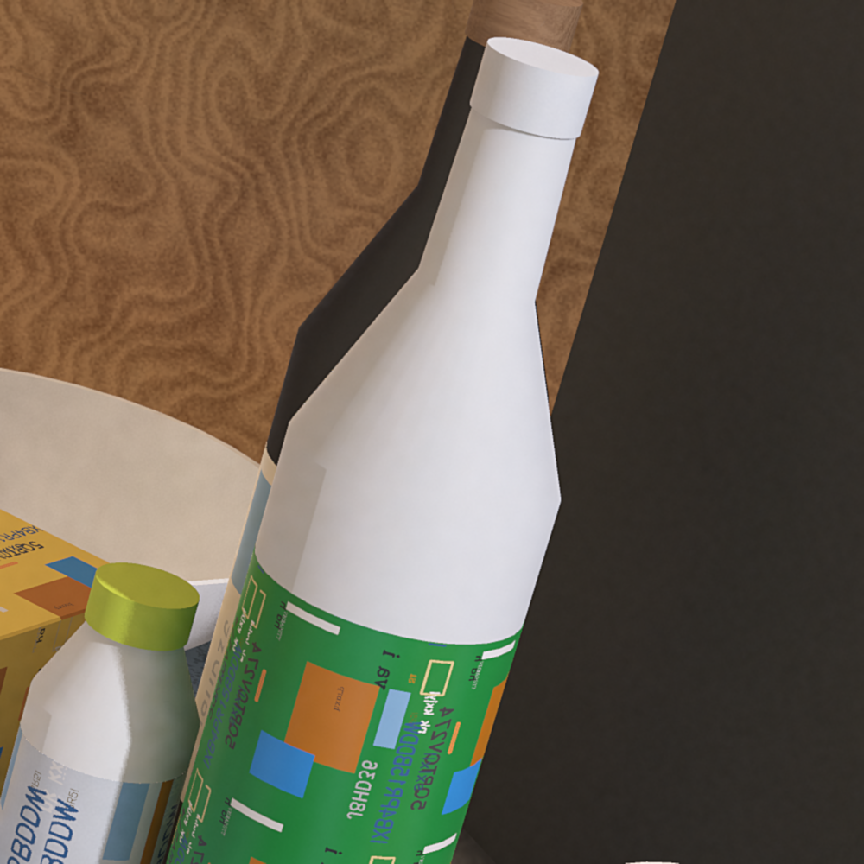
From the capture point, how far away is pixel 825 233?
42.99 inches

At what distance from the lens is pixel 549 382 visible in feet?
5.361

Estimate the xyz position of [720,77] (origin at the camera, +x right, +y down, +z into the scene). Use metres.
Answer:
(0.089, -0.110, 1.146)

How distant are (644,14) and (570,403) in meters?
0.417

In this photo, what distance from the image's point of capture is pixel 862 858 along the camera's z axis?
3.451 ft

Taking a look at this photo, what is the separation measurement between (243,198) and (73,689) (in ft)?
2.055

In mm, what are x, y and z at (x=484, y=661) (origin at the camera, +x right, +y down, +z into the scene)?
(14, 61, 983)

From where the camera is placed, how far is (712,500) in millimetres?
1131

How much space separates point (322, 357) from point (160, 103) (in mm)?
585

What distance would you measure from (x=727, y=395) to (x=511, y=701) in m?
0.150

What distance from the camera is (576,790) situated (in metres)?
1.182

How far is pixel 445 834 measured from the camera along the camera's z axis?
1.005 meters

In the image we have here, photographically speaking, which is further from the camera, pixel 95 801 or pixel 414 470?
pixel 95 801

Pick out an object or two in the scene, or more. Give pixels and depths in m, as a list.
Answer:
- bottle (107, 729): 1.020 m

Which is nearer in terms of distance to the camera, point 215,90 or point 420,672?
point 420,672

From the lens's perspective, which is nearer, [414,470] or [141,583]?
[414,470]

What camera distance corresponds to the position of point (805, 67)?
110.8 cm

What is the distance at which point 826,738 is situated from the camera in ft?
3.514
